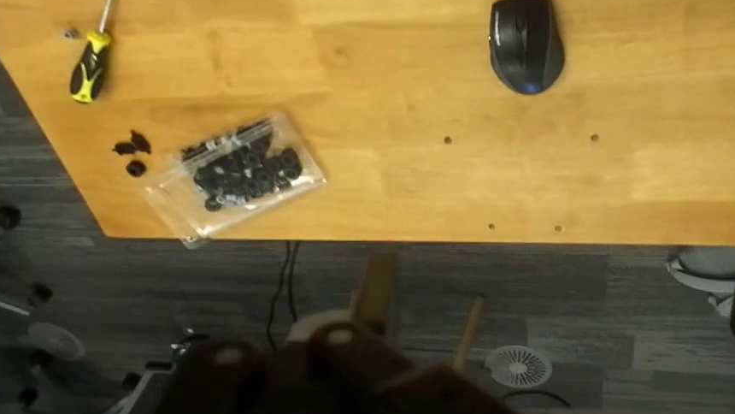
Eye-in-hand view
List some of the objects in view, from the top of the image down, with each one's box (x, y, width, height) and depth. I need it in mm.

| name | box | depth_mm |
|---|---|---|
| clear plastic bag | [145, 112, 181, 137] | 779 |
| black plastic part | [27, 283, 27, 24] | 2166 |

